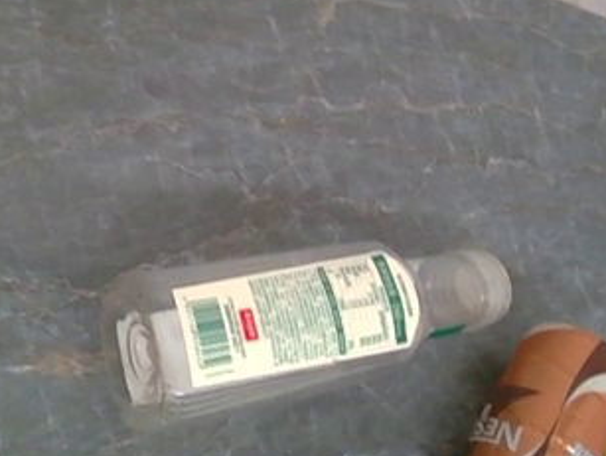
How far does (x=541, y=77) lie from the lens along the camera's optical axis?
0.548 metres

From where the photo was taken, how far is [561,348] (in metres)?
0.398

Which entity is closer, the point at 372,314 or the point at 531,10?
the point at 372,314

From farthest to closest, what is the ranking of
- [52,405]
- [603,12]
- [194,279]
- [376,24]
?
[603,12] > [376,24] > [52,405] > [194,279]

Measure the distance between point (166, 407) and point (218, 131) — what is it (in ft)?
0.531

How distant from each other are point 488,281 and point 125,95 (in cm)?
20.3

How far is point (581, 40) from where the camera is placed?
58.4 cm

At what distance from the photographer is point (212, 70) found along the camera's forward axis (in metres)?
0.410

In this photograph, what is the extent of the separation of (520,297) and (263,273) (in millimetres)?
213

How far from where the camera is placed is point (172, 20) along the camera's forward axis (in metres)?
0.406

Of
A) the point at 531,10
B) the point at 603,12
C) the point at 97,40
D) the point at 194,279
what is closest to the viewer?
the point at 194,279

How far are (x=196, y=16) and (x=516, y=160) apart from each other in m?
0.225

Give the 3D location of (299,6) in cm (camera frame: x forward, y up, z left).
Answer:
(45.5, 13.1, 0.3)

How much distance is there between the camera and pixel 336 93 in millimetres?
449

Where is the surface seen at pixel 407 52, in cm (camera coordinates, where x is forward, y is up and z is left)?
(48.9, 11.0, -6.4)

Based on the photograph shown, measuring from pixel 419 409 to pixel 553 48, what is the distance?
291mm

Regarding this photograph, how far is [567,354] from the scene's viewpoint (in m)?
0.395

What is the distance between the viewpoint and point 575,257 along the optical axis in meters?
0.509

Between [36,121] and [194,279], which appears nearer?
[194,279]

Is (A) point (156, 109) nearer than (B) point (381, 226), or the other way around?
(A) point (156, 109)

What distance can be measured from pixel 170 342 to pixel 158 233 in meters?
0.093

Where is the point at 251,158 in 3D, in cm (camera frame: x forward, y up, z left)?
(40.6, 3.6, 2.7)

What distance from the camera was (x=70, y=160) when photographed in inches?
13.94
